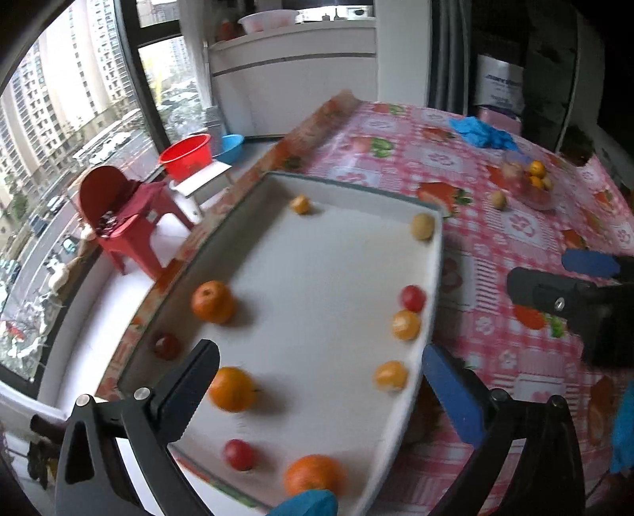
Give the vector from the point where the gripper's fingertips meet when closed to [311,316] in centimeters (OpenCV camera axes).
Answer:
(-0.6, 0.3, 7.4)

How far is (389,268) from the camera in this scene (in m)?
0.23

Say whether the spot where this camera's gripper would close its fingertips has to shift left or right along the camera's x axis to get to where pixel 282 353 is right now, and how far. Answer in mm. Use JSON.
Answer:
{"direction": "left", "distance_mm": 29}

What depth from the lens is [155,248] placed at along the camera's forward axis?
3.652 ft

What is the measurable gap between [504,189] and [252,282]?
0.40 m

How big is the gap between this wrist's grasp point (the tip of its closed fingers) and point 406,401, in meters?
0.07

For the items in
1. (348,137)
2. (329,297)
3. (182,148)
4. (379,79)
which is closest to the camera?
(329,297)

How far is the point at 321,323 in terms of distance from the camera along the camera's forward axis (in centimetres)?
20.0

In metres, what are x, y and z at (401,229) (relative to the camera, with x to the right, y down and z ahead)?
(0.090, -0.046, 0.255)

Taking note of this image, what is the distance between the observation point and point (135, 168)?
1.24 meters

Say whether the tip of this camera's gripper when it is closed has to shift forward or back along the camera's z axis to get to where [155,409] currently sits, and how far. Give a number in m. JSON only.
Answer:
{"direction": "back", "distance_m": 0.076}

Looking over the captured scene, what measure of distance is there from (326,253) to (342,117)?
0.41 metres

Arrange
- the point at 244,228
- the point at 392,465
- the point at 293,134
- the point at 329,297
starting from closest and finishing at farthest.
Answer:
the point at 392,465, the point at 329,297, the point at 244,228, the point at 293,134

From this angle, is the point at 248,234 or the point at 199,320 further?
the point at 248,234

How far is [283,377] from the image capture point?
174mm

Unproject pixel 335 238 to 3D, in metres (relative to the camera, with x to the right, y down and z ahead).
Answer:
(0.016, -0.035, 0.255)

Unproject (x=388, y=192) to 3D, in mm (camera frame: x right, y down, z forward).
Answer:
(74, -85, 246)

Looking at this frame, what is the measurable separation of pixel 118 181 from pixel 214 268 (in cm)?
114.3

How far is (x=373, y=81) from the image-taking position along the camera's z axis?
1049 mm

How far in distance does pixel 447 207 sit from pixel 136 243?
3.524 feet

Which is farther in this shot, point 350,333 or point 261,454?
point 350,333

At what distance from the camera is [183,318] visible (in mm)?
205

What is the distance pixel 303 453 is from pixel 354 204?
25.2 centimetres

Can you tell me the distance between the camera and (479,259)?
226mm

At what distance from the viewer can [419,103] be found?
1.00 meters

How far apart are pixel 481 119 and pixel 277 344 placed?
1.47 metres

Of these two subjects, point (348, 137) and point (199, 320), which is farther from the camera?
point (348, 137)
